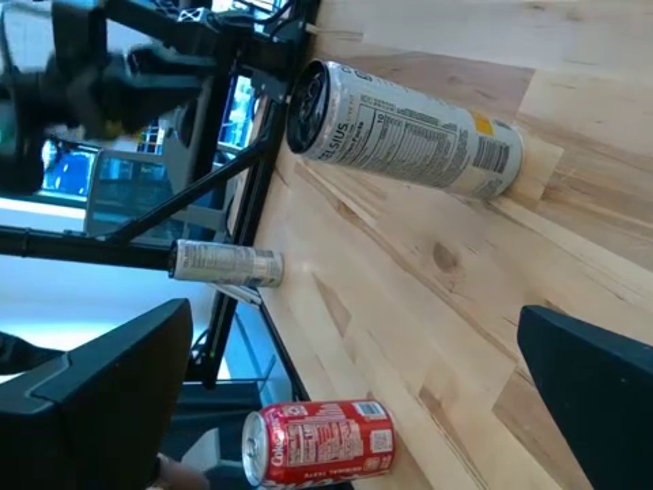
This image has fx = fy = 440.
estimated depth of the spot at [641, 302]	23.1 cm.
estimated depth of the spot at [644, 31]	24.6 cm.
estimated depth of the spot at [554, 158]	28.6 cm.
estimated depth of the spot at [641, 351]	8.0 cm.
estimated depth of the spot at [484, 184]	30.4 cm.
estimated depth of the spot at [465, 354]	33.2 cm.
